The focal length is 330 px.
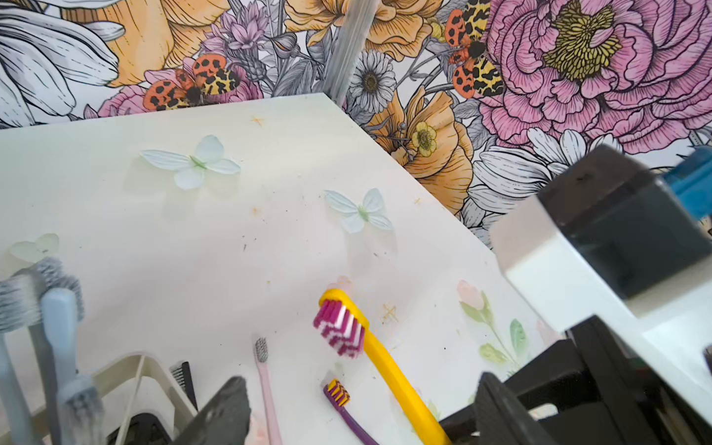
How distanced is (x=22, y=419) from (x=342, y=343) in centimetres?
14.3

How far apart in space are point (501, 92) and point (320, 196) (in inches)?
13.47

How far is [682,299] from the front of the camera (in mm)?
85

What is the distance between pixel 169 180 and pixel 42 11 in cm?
20.0

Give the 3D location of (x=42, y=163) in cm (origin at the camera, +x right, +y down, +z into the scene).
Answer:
(-34.5, -6.2, 37.5)

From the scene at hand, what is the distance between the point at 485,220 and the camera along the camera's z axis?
0.637m

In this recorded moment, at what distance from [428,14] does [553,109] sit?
0.266 metres

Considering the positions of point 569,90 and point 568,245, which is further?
point 569,90

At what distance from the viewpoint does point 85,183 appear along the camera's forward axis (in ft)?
1.244

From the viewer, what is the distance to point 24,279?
0.123 meters

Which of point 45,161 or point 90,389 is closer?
point 90,389

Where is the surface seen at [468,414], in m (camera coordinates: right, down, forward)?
(0.053, 0.083, 0.157)

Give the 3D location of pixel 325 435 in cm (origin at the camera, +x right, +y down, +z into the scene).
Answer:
(-2.7, 17.7, 30.5)

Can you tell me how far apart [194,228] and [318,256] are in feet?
0.485

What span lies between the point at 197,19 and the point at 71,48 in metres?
0.153

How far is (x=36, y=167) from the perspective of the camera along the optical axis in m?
0.370

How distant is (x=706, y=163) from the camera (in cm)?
8.4

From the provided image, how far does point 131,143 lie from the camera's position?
437mm

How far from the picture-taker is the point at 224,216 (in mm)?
420

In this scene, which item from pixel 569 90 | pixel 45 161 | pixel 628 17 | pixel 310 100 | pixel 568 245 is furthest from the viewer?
pixel 310 100

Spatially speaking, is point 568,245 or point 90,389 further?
point 90,389

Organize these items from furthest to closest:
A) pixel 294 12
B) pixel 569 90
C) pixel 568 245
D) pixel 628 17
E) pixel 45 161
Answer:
1. pixel 294 12
2. pixel 569 90
3. pixel 628 17
4. pixel 45 161
5. pixel 568 245

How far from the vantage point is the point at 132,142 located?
1.441ft
